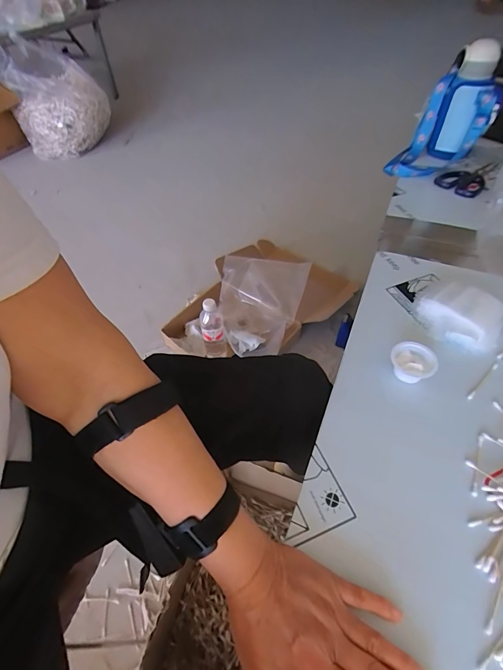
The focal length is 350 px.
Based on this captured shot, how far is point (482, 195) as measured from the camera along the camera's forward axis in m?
0.689

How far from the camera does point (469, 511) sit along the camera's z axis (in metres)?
0.348

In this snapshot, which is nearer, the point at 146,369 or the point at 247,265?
the point at 146,369

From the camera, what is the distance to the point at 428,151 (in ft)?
2.636

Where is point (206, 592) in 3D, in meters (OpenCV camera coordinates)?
(-0.081, 0.465, 0.627)

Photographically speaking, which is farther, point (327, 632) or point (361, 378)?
point (361, 378)

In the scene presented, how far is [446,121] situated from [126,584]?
1.185 meters

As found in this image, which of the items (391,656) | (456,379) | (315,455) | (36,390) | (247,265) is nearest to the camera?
(36,390)

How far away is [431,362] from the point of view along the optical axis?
427mm

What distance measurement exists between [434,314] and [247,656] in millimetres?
438

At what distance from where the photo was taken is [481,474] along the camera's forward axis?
0.366 metres

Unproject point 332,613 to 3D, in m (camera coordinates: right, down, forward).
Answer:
(0.067, 0.228, 0.285)

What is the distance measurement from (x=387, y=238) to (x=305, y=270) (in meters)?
0.385

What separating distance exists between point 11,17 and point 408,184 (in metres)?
2.439

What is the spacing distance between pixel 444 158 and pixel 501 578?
828 mm

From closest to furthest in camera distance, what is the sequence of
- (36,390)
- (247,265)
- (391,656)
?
1. (36,390)
2. (391,656)
3. (247,265)

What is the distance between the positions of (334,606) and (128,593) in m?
0.566

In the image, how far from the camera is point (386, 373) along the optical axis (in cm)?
45.3

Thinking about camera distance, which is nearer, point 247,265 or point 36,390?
point 36,390

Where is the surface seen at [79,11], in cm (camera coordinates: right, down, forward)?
(-100.8, -190.2, 204.4)

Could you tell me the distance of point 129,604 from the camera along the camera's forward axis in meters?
0.663

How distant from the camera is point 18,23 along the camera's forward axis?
1900 millimetres

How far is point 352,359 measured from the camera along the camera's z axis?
0.464 m
